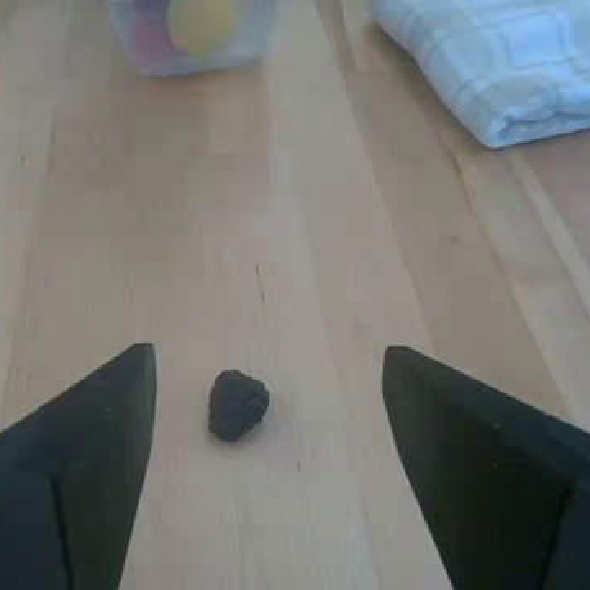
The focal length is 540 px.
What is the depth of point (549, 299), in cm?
25.4
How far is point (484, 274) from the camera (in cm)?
26.2
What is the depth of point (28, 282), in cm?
25.5
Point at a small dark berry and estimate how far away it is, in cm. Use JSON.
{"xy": [238, 403], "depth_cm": 20.8}
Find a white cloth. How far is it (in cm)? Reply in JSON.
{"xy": [544, 68], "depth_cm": 30.7}
